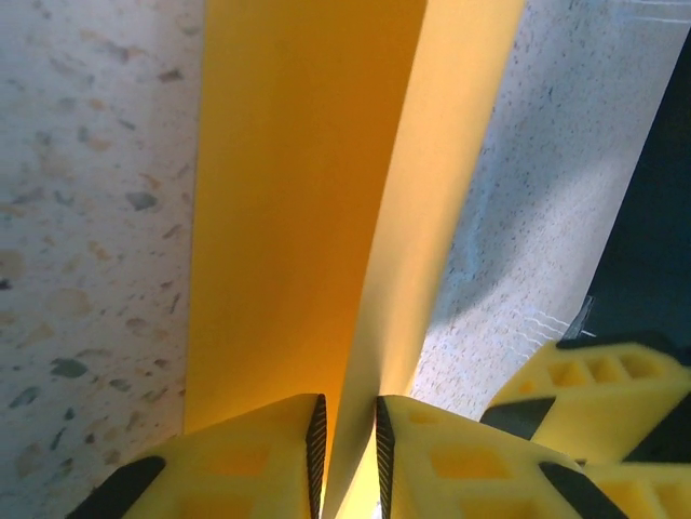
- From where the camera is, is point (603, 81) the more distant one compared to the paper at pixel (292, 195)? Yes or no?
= yes
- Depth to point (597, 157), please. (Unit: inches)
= 11.7
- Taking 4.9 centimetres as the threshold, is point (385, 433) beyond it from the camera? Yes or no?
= yes
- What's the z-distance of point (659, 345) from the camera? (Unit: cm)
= 14.2
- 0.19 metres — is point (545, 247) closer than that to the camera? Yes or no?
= no
